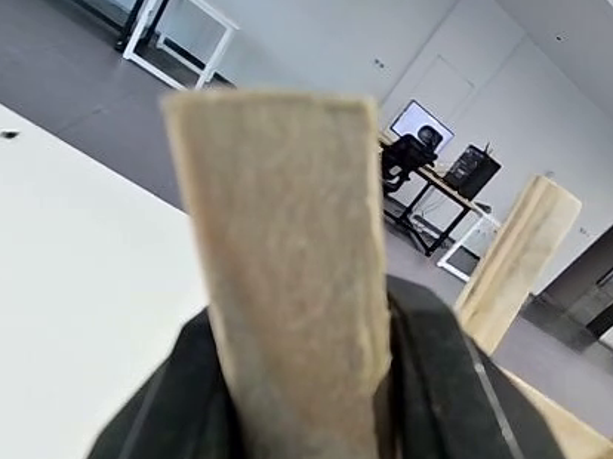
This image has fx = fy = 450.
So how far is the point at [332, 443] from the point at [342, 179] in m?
approx 0.038 m
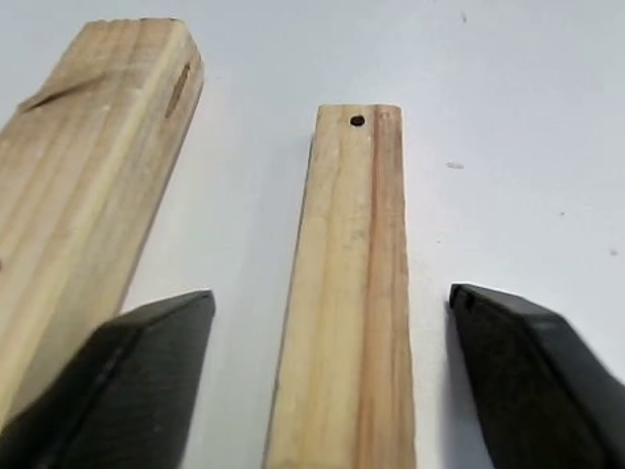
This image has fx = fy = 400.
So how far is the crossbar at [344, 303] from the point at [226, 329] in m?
approx 0.034 m
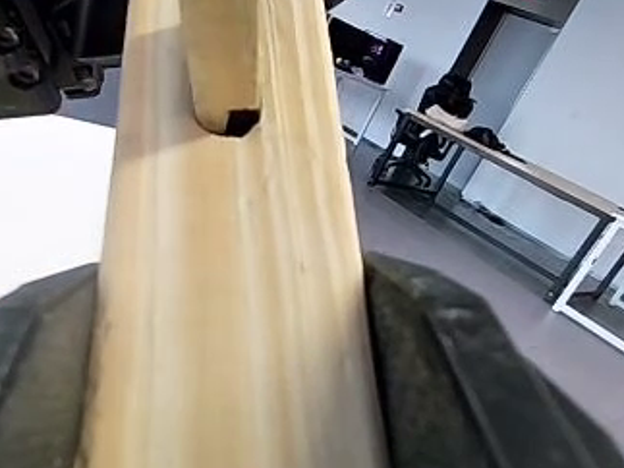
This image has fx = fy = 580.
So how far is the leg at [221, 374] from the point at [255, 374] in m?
approx 0.005 m
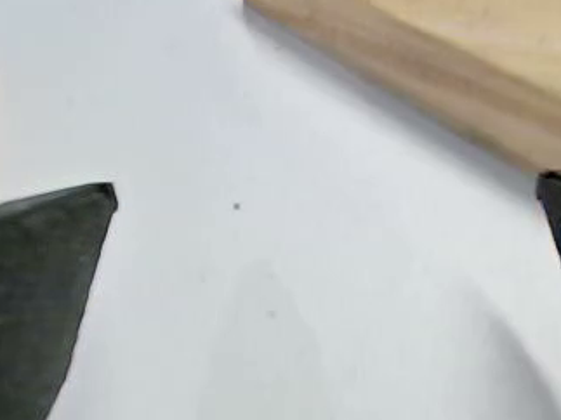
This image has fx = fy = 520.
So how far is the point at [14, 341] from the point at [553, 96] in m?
approx 0.119 m
